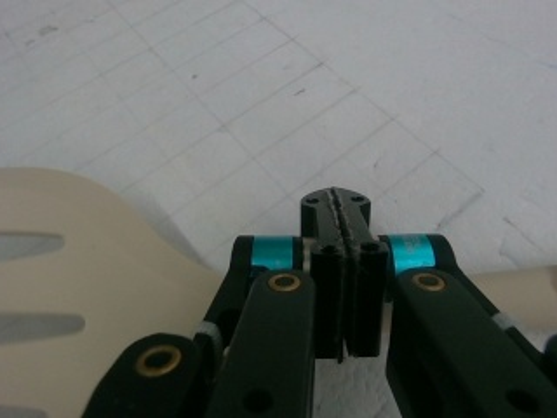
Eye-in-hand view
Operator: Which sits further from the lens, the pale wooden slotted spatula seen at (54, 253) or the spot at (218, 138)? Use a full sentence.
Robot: Of the spot at (218, 138) and the pale wooden slotted spatula seen at (54, 253), the one sitting further away is the spot at (218, 138).
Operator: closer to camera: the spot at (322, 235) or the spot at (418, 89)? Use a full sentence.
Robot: In the comparison between the spot at (322, 235) and the spot at (418, 89), the closer to the camera is the spot at (322, 235).
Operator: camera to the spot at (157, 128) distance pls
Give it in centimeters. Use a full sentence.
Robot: In camera coordinates, the spot at (157, 128) has a depth of 14.3 cm.
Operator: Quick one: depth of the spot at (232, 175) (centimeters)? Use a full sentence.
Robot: The spot at (232, 175) has a depth from the camera of 12.9 cm.
